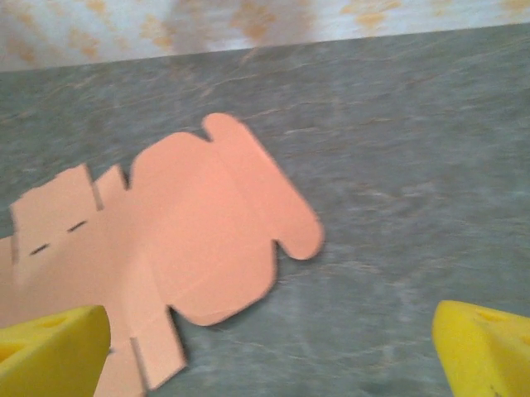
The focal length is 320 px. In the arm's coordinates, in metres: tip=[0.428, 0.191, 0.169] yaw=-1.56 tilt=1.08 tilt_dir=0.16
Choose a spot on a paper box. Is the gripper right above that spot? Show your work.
Paper box: at (206, 223)
Going straight down, the gripper lands at: (329, 373)
Offset right in the picture ≈ -0.101 m
Offset up in the picture ≈ 0.126 m
Picture right, in the arm's axes = (cos(yaw), sin(yaw)) = (cos(-1.56), sin(-1.56)) = (0.011, -1.000)
Picture up, in the arm's axes = (-sin(yaw), cos(yaw)) = (1.000, 0.011)
Move = offset right × picture right + offset up × picture up = -0.101 × (0.011, -1.000) + 0.126 × (1.000, 0.011) = (0.125, 0.102) m
Target = tip + move = (0.428, 0.191) + (0.125, 0.102) = (0.553, 0.293) m
Distance to move = √(0.125² + 0.102²) = 0.161 m
Lined up (within 0.02 m)? 0.161 ≥ 0.02, so no
